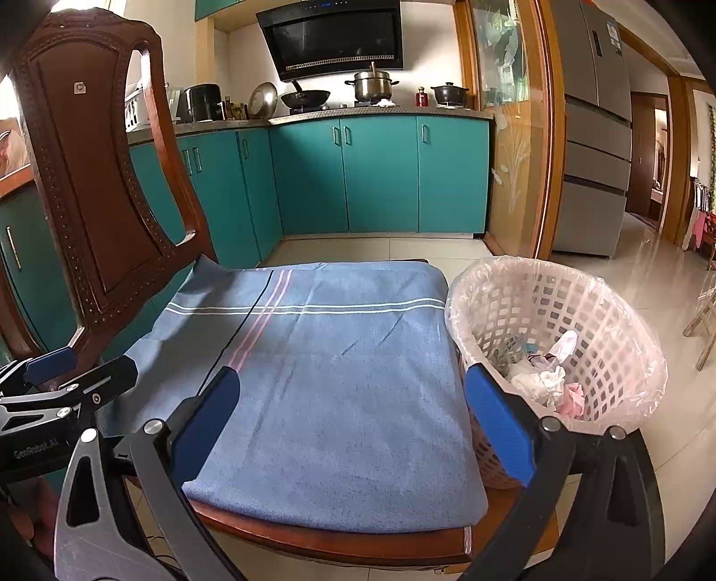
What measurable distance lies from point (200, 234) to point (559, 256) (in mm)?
1808

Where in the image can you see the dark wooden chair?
(90, 188)

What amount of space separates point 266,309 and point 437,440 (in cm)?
28.3

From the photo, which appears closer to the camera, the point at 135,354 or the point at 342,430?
the point at 342,430

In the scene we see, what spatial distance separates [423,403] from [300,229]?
62.06 inches

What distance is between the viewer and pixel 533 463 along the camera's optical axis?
0.170 ft

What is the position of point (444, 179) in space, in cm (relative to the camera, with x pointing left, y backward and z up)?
(-50.8, -140.9, 62.7)

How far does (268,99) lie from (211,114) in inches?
18.32

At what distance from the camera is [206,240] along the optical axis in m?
0.45

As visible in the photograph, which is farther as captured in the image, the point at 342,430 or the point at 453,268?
the point at 453,268

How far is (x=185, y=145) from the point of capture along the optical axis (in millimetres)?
721

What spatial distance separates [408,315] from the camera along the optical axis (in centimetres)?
32.7

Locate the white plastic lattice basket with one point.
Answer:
(595, 313)

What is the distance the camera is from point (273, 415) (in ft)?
0.74

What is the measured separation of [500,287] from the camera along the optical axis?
335mm

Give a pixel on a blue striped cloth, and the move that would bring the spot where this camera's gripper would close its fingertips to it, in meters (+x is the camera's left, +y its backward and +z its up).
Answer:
[340,393], offset (0.014, -0.113, -0.060)

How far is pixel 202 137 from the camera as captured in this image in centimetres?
80.9

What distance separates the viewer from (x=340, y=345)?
30.0 centimetres

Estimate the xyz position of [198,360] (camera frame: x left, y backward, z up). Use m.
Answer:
(0.192, -0.293, -0.087)

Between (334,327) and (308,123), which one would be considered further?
(308,123)
